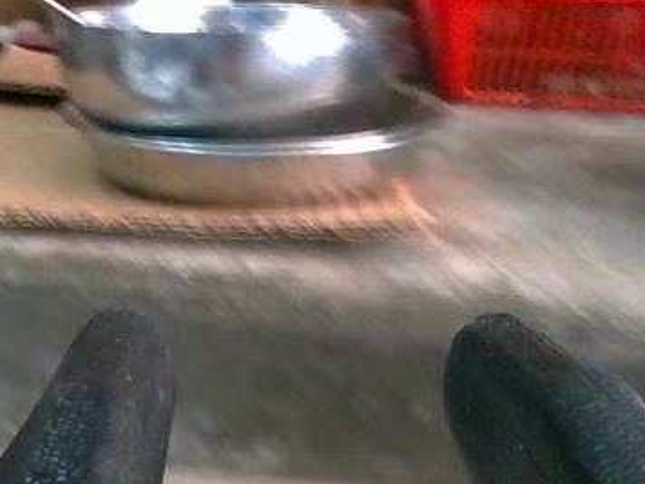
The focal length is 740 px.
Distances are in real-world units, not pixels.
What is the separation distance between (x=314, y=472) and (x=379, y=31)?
178mm

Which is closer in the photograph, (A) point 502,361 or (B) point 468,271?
(A) point 502,361

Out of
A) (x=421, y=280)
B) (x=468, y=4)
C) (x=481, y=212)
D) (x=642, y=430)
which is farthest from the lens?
(x=468, y=4)

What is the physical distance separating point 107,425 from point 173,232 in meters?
0.209

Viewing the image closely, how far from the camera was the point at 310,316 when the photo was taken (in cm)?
25.4

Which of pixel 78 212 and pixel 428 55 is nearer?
pixel 78 212

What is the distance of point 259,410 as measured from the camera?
0.883 feet

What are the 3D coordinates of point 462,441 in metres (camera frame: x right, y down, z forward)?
(0.019, 0.027, 0.100)

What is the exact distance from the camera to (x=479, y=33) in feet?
1.810

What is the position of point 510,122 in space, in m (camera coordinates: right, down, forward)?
(0.120, -0.077, 0.497)

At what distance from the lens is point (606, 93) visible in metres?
0.583

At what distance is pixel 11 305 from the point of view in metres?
0.253

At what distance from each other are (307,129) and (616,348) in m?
0.135

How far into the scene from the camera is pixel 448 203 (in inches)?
13.18

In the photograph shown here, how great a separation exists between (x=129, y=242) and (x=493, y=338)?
196mm

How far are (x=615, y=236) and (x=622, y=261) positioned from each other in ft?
0.090

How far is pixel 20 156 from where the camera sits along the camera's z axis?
1.133 ft

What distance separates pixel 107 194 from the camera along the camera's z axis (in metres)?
0.296

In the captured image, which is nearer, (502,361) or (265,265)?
(502,361)

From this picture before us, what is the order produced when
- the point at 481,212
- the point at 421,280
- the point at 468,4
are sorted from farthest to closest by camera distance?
the point at 468,4, the point at 481,212, the point at 421,280

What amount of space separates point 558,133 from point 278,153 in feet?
0.862

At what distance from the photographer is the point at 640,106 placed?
56.5 cm

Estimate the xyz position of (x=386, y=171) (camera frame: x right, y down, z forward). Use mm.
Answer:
(25, -29, 307)
